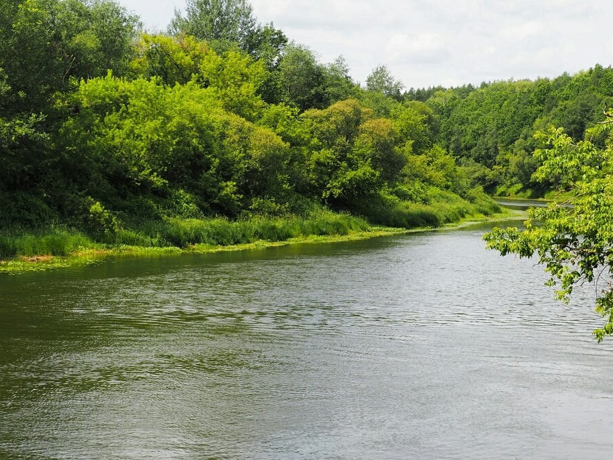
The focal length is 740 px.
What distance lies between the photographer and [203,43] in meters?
73.7

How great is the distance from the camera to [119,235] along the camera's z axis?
39.5 m

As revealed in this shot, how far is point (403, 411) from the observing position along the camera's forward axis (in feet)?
43.1

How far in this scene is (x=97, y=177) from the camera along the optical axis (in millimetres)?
43476

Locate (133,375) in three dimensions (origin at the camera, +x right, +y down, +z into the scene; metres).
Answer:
(-3.59, 3.02, 15.36)

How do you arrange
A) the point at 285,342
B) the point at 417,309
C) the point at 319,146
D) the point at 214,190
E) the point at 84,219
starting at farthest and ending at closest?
the point at 319,146 > the point at 214,190 > the point at 84,219 > the point at 417,309 > the point at 285,342

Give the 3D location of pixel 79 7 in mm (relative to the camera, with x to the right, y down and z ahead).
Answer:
(-17672, -17287, 57836)

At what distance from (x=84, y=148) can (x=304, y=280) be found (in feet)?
65.0

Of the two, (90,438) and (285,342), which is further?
(285,342)

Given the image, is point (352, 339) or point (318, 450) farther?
point (352, 339)

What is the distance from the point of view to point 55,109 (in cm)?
4111

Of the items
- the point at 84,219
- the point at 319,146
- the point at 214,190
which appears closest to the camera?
the point at 84,219

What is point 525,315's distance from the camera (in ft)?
73.6

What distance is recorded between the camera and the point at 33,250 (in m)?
34.4

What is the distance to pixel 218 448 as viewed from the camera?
37.0 ft

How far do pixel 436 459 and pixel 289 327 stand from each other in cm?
989

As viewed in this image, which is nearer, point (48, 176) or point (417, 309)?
point (417, 309)

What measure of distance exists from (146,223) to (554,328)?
2738 centimetres

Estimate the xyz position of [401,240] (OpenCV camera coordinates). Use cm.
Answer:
(668, 72, 5163)

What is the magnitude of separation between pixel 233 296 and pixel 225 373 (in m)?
9.88

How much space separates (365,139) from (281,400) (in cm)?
5023

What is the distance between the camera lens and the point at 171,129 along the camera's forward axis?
48705 millimetres

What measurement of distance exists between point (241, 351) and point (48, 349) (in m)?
4.52
